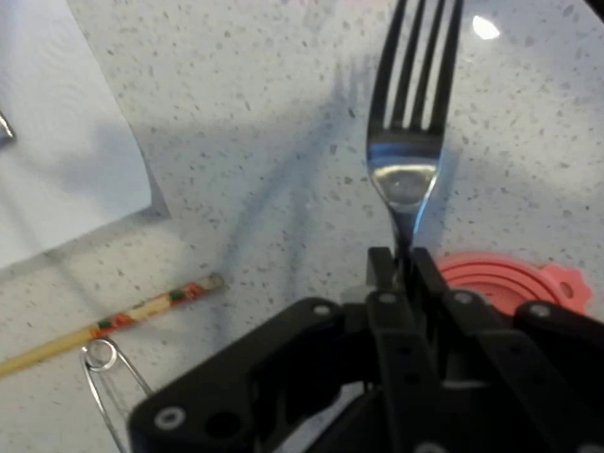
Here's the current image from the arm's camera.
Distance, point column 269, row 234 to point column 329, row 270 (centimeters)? ~3.5 centimeters
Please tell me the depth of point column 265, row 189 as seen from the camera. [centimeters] Looks like 22.2 centimeters.
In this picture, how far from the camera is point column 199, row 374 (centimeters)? 9.6 centimeters or so.
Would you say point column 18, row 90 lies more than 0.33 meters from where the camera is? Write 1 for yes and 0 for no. 0
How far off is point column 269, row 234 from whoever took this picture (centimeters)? Roughly 22.8 centimeters.
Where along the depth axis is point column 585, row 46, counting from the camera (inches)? I'd say 7.6 inches.
